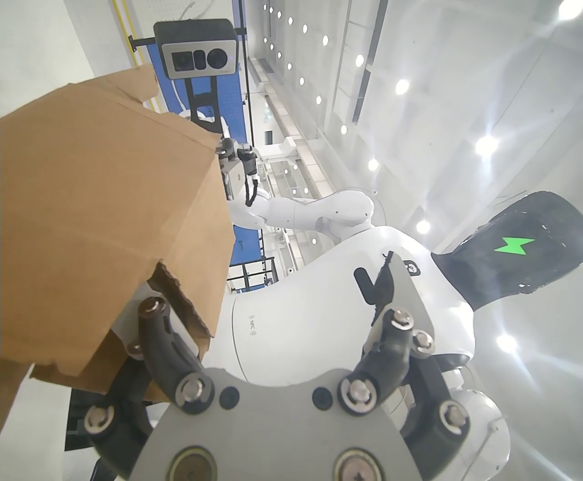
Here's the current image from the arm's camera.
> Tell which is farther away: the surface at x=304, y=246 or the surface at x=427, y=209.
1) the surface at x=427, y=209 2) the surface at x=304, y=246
2
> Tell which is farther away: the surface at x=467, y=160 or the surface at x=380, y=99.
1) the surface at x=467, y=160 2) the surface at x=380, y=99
2
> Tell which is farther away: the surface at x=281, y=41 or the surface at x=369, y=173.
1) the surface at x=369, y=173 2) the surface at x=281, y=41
2
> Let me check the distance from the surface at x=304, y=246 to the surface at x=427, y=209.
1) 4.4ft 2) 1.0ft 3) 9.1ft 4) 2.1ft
3
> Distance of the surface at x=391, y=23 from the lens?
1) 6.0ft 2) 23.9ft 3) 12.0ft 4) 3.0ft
3
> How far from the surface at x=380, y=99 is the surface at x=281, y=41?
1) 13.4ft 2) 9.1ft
1
